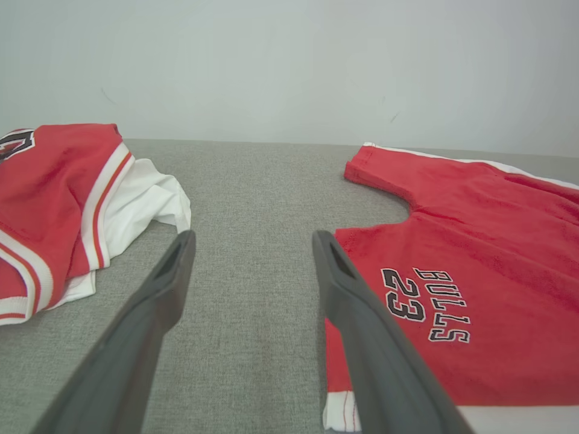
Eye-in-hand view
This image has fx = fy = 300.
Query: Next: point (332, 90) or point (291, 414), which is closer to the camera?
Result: point (291, 414)
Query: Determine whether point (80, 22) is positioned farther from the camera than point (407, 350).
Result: yep
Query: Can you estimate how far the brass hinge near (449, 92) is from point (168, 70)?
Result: I can't answer that: there isn't a brass hinge in the photo.
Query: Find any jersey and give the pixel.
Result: (10, 222)
